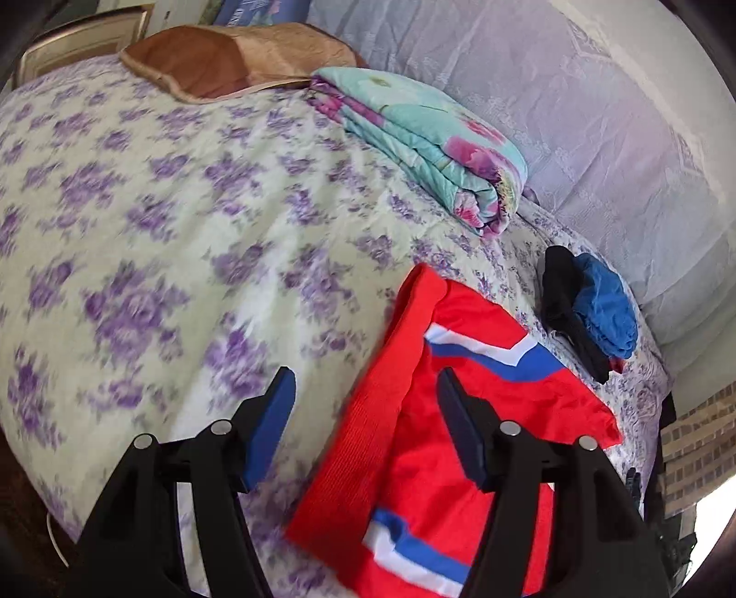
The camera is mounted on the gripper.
* **the red pants at [413, 442] depth (from camera):** 16.0 centimetres
* **the purple-flowered bedsheet at [161, 239] ↔ pixel [283, 504] distance:** 19.5 centimetres
* **excess range of pixel [224, 173] relative to the purple-flowered bedsheet at [161, 239]:** 6.4 centimetres
* **nearer to lens (the folded turquoise floral blanket at [427, 142] / pixel [566, 447]):** Pixel [566, 447]
* **pixel [203, 165] camera depth:** 22.3 centimetres
* **pixel [546, 402] z-depth:** 31.5 centimetres
* **depth to pixel [514, 169]:** 46.9 centimetres
